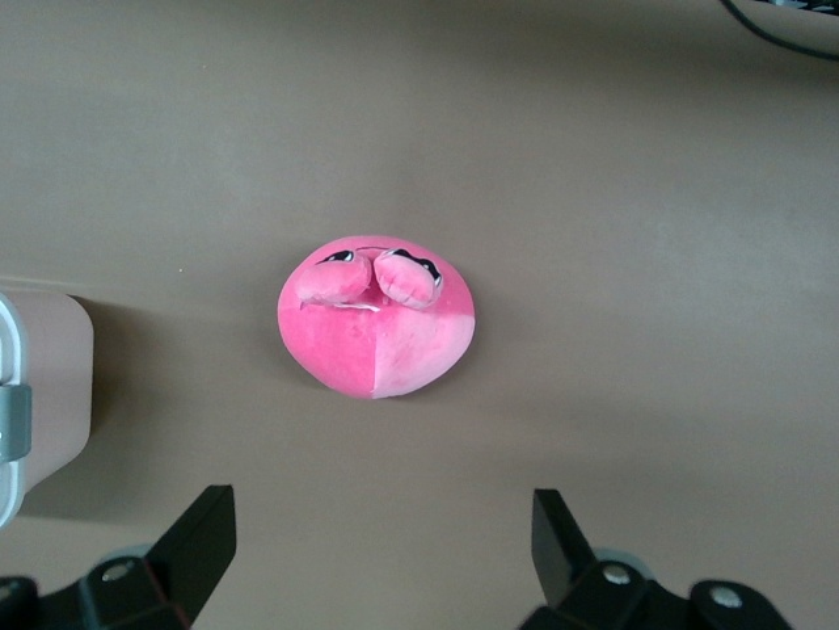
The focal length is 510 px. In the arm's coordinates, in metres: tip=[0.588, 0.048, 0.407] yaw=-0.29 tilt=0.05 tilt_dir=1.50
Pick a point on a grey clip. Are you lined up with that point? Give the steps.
Grey clip: at (16, 397)
Where the gripper would land: (411, 364)
Offset right in the image ≈ -0.319 m
Offset up in the image ≈ -0.017 m
Image right, in the arm's axes = (cos(yaw), sin(yaw)) = (cos(-0.29), sin(-0.29)) = (0.958, -0.286)
Image up, in the arm's axes = (-sin(yaw), cos(yaw)) = (0.286, 0.958)
Move = offset right · image right + offset up · image up = -0.319 · (0.958, -0.286) + (-0.017) · (0.286, 0.958) = (-0.310, 0.075) m
New position = tip + move = (0.588, 0.048) + (-0.310, 0.075) = (0.278, 0.123) m
Distance to move = √((-0.310)² + 0.075²) = 0.319 m
Lined up (within 0.02 m)? 0.319 ≥ 0.02, so no
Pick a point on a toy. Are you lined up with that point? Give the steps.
Toy: at (374, 311)
Where the gripper would land: (411, 364)
Offset right in the image ≈ -0.029 m
Offset up in the image ≈ 0.048 m
Image right, in the arm's axes = (cos(yaw), sin(yaw)) = (cos(-0.29), sin(-0.29)) = (0.958, -0.286)
Image up, in the arm's axes = (-sin(yaw), cos(yaw)) = (0.286, 0.958)
Move = offset right · image right + offset up · image up = -0.029 · (0.958, -0.286) + 0.048 · (0.286, 0.958) = (-0.014, 0.054) m
New position = tip + move = (0.588, 0.048) + (-0.014, 0.054) = (0.574, 0.102) m
Distance to move = √((-0.014)² + 0.054²) = 0.056 m
Lined up (within 0.02 m)? 0.056 ≥ 0.02, so no
